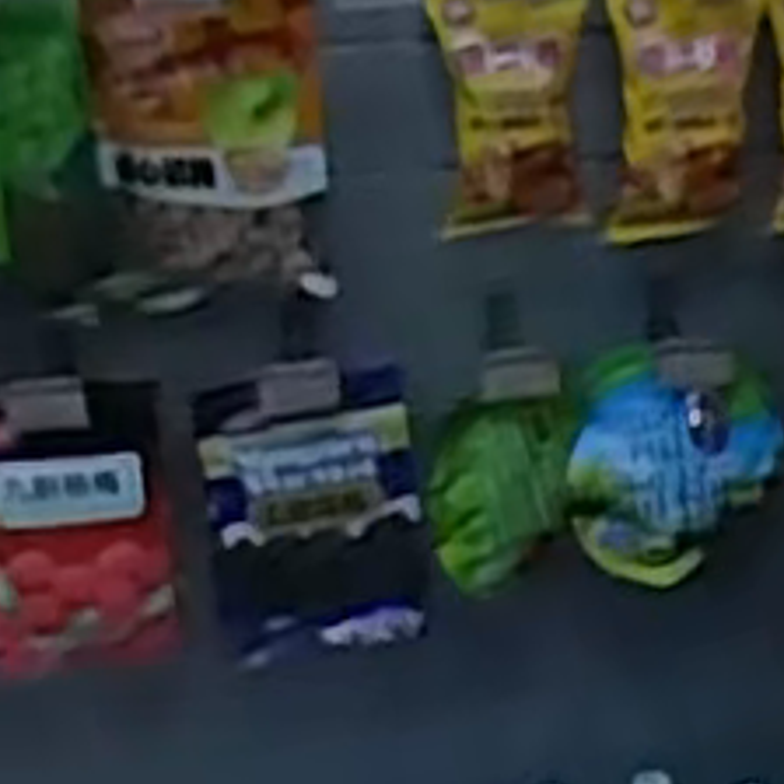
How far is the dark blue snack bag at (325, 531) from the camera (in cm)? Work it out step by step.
Edges: (293, 361), (333, 649)
Real size: about 22.7 cm
Size in the image = sqrt((333 - 293)^2 + (649 - 361)^2) = 291 px
Focal length: about 2090 px
Depth = focal length * real size / size in the image = 2090 * 22.7 / 291 = 163.0 cm
